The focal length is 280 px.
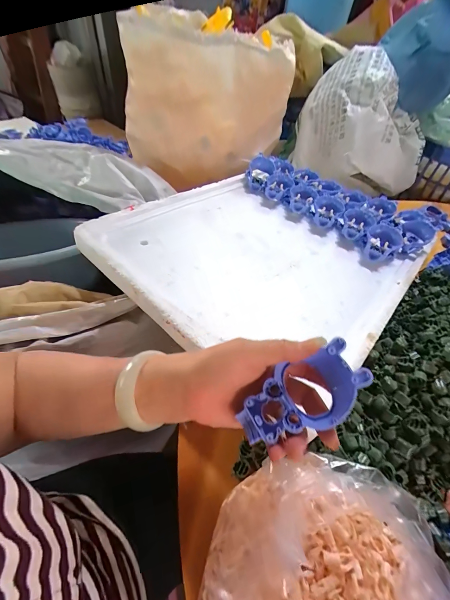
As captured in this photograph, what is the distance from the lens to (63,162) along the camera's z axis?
24.42 inches

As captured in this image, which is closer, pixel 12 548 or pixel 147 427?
pixel 12 548

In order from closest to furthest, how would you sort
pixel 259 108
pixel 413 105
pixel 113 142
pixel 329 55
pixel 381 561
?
1. pixel 381 561
2. pixel 259 108
3. pixel 329 55
4. pixel 413 105
5. pixel 113 142

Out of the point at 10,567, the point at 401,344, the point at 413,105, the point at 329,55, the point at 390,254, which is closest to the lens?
the point at 10,567

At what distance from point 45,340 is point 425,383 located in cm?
47.7

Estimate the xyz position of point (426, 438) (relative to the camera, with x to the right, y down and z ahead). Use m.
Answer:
(0.225, 0.155, 0.309)

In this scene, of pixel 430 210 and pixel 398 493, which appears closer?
pixel 398 493

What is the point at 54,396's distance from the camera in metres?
0.259

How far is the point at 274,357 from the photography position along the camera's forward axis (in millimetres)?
212

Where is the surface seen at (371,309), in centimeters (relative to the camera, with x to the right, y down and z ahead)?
(21.1, 1.3, 40.1)

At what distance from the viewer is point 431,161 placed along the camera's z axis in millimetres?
881

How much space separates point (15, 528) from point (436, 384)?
0.422 meters

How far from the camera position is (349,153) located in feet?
2.587

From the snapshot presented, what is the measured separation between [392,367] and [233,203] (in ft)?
1.362

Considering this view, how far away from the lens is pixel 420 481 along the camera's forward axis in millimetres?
298

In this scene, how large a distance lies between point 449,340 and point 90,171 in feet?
2.290

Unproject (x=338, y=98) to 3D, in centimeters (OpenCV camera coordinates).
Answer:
(31.7, -56.4, 77.5)

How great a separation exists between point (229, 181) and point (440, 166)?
729mm

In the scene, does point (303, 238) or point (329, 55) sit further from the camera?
point (329, 55)

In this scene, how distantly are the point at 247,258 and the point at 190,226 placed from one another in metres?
0.122

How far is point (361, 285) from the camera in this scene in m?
0.443

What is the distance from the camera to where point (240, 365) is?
212 mm

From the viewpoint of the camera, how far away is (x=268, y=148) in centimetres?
82.7
